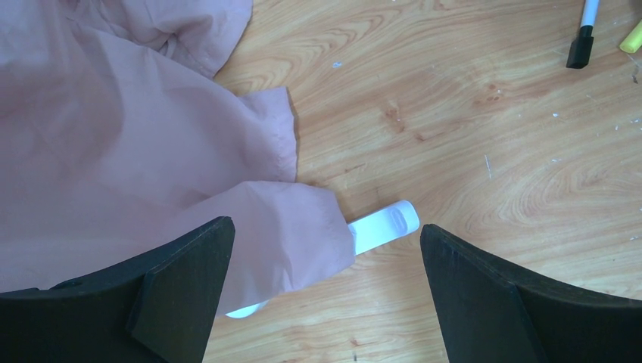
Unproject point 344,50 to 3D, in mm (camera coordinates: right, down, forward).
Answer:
(17, -135, 328)

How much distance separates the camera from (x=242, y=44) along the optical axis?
0.352 m

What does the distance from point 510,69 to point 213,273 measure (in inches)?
11.89

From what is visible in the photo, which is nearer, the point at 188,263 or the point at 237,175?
the point at 188,263

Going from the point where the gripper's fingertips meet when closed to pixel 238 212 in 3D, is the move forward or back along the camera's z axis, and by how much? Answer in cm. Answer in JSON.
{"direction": "forward", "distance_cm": 11.3}

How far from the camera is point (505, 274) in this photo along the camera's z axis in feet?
0.280

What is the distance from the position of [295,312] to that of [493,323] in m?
0.278

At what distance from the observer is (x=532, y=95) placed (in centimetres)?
28.8

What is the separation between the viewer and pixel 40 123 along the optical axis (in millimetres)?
199

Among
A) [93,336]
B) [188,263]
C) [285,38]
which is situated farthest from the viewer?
[285,38]

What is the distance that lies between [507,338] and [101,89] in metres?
0.324

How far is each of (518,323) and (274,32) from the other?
13.69 inches

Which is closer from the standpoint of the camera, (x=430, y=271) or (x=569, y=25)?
(x=430, y=271)

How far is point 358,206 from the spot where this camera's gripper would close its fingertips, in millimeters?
174

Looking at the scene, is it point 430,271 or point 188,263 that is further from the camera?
point 430,271

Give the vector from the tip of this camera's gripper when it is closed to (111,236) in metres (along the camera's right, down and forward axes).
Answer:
(-0.131, 0.013, 0.050)

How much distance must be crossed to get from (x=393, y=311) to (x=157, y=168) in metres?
0.257

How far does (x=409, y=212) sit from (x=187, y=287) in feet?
0.707

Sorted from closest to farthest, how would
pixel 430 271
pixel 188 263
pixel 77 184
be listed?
pixel 188 263, pixel 430 271, pixel 77 184

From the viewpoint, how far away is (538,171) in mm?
285

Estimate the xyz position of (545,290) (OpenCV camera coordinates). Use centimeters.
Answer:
(4.9, 2.4, 7.2)

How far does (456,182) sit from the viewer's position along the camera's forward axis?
0.301m

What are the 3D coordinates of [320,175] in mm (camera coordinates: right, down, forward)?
(-6, -10, 330)

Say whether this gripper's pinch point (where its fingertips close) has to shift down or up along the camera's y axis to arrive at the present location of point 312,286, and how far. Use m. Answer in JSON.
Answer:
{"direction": "down", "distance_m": 0.084}

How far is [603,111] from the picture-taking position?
275 millimetres

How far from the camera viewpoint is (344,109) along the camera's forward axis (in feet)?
1.070

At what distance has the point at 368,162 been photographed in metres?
0.319
